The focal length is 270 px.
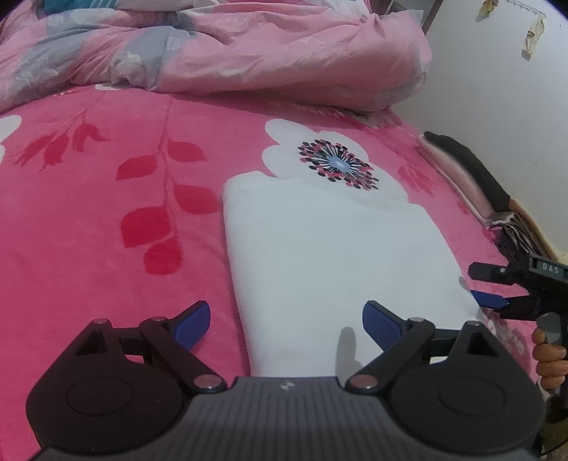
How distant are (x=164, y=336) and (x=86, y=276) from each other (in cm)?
12.3

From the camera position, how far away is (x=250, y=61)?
0.364 m

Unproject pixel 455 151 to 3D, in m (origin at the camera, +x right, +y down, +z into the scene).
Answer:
(0.452, -0.243, 0.567)

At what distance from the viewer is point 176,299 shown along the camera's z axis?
0.171 m

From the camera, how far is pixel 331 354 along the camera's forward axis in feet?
0.493

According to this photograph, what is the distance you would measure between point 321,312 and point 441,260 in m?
0.169

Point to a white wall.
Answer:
(504, 89)

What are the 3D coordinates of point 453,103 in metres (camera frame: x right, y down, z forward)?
(1.120, -0.930, 1.318)

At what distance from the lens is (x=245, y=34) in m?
0.406

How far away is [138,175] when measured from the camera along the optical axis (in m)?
0.241

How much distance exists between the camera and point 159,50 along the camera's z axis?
0.363m

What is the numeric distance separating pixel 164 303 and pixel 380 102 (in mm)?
653

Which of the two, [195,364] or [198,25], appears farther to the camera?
[198,25]

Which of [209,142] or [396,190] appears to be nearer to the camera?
[209,142]

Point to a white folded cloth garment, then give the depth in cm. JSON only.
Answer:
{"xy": [330, 270], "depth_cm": 19.7}

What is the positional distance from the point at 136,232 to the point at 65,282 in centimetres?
7.5

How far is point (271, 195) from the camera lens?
0.241m

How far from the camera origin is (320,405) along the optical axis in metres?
0.049

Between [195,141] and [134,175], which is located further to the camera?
[195,141]
